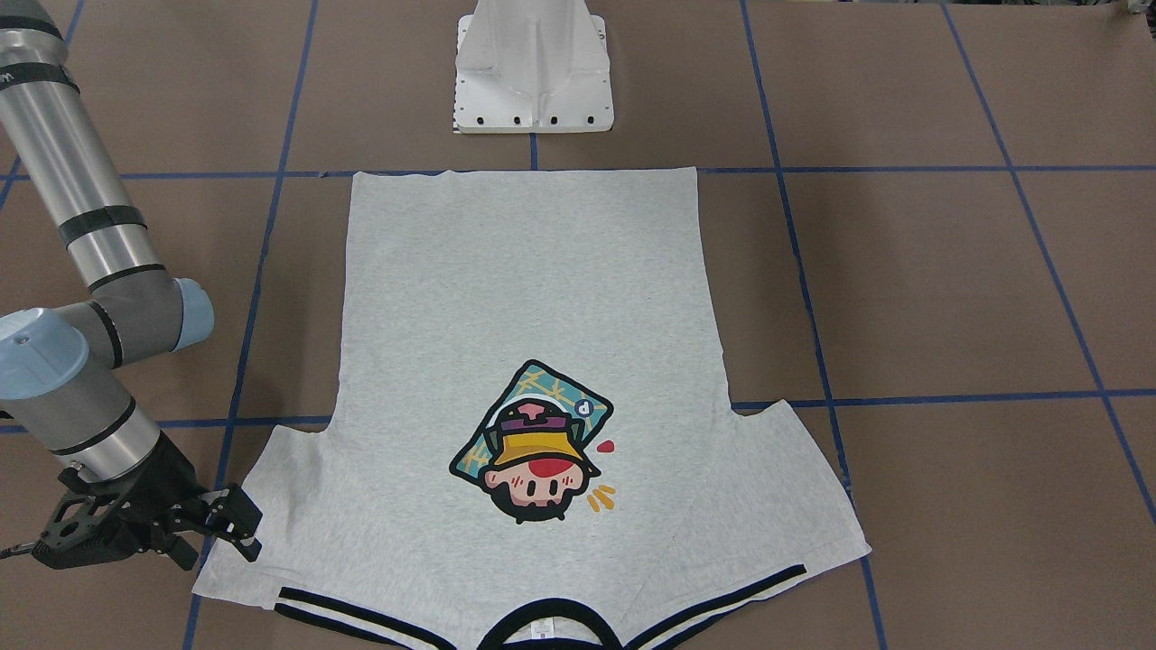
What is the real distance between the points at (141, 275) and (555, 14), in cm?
65.1
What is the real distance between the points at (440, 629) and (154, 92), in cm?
96.2
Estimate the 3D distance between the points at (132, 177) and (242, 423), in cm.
46.4
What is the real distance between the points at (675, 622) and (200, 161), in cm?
96.4
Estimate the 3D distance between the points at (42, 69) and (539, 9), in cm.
59.4
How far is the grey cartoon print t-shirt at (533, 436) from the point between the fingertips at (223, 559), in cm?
37.5
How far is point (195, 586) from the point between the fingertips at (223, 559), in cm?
6.8
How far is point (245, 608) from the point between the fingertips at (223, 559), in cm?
7.1
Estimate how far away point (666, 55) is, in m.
1.123
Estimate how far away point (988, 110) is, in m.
1.102
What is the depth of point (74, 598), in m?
0.720
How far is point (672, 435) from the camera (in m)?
0.824
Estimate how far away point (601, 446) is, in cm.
81.5
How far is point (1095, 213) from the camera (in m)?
1.017
